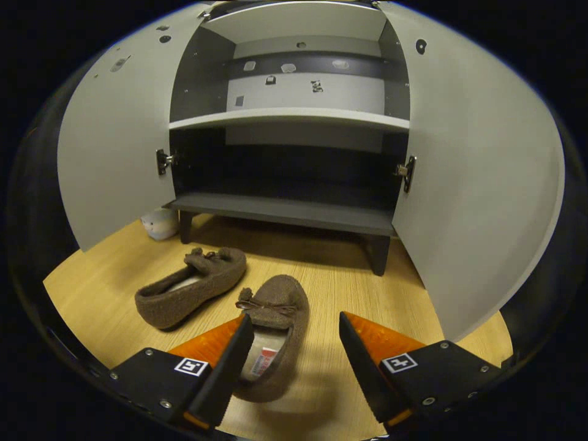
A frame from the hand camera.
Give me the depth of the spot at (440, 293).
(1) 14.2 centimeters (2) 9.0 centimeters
(1)
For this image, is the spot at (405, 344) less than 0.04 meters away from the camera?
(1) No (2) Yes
(1)
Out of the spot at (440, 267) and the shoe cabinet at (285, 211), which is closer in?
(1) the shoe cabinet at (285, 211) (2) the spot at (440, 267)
(2)
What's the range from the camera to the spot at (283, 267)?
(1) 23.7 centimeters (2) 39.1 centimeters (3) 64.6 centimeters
(2)
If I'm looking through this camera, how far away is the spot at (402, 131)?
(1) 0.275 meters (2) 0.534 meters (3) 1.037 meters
(1)
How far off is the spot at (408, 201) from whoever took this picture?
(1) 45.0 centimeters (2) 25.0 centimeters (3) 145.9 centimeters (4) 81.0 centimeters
(2)
